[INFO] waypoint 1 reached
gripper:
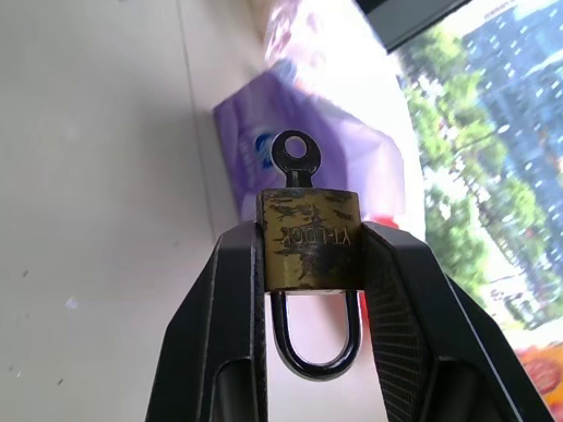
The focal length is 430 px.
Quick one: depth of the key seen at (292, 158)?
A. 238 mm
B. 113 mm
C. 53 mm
B

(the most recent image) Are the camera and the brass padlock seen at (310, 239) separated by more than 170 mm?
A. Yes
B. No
B

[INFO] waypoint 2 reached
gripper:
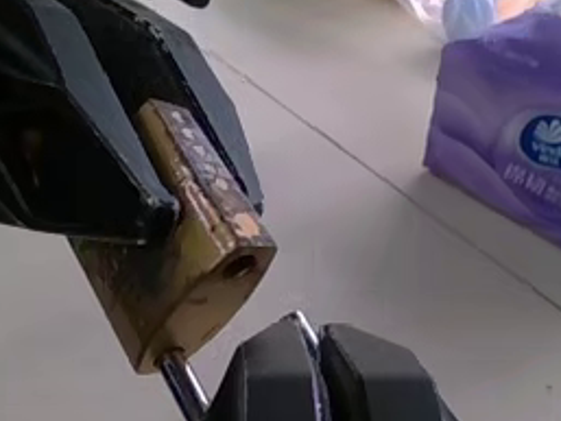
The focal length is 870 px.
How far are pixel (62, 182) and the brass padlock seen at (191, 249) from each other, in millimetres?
18 mm

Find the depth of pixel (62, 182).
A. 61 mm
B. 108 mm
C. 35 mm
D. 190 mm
B

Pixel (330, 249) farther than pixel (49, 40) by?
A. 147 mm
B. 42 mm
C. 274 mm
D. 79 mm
C

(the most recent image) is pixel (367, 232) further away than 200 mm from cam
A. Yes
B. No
A

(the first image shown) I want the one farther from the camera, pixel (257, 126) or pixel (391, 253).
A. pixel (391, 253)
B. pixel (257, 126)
B

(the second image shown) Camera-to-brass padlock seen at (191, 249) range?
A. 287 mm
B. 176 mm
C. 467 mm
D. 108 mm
D

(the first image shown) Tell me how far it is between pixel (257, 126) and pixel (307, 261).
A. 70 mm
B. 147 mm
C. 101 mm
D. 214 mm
D

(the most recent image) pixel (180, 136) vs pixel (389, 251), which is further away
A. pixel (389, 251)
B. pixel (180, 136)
A

